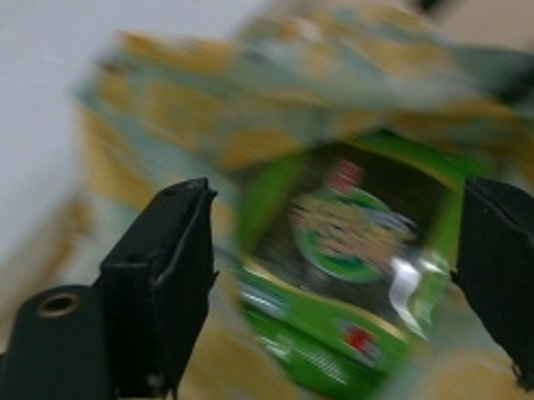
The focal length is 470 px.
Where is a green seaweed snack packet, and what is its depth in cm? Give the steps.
Location: (349, 206)
Edge pixels: (238, 227), (441, 292)
Size in the image = √((441 - 238)² + (292 - 227)²) = 213 px
True size ≈ 10.1 cm
Depth = focal length · true size / size in the image = 470 · 10.1 / 213 = 22.3 cm
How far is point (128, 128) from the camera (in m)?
0.196
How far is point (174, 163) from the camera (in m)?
0.205
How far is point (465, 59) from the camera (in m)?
0.195
